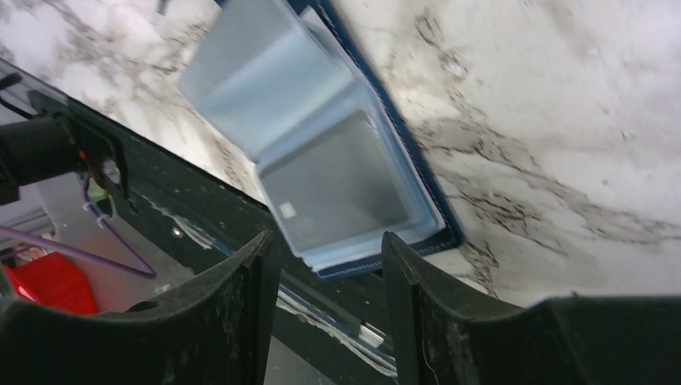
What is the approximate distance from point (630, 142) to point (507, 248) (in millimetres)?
58

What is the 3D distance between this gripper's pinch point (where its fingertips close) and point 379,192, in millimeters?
33

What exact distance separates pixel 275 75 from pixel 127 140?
24.0cm

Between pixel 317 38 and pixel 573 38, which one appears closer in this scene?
pixel 573 38

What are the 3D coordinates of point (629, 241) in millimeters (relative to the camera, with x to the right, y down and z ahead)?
(100, 16, 120)

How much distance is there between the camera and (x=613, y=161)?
0.113 meters

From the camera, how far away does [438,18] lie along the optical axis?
127mm

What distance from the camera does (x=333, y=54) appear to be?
14.7 centimetres

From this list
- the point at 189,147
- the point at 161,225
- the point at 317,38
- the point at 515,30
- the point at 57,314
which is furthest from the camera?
the point at 161,225

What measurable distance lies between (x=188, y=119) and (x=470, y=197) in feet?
0.663

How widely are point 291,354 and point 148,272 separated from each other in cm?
23.5

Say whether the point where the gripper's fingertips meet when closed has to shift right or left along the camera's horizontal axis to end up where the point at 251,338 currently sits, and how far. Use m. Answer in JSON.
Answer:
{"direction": "left", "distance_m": 0.022}

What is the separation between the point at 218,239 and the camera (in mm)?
292

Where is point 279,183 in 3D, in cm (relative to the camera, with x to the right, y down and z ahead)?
(-3.6, -0.7, 20.0)

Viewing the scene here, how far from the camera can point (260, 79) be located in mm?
164

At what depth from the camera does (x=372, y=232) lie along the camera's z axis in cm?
17.5

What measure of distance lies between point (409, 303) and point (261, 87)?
127 millimetres

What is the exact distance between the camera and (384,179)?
0.159 m

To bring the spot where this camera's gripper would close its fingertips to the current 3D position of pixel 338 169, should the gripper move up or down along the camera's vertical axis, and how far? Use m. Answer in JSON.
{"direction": "up", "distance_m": 0.031}

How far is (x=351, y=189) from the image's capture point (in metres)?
0.173

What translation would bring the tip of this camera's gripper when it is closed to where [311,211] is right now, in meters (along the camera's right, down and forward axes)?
(-0.012, -0.010, 0.046)

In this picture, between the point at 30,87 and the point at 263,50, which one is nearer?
the point at 263,50

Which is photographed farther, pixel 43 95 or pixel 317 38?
pixel 43 95

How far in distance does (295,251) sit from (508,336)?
17.8 cm

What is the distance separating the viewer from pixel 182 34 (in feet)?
0.709

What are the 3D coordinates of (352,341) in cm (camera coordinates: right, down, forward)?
(0.7, 9.9, 23.4)

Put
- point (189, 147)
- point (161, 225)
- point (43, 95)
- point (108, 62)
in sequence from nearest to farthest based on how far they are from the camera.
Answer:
point (189, 147)
point (108, 62)
point (161, 225)
point (43, 95)
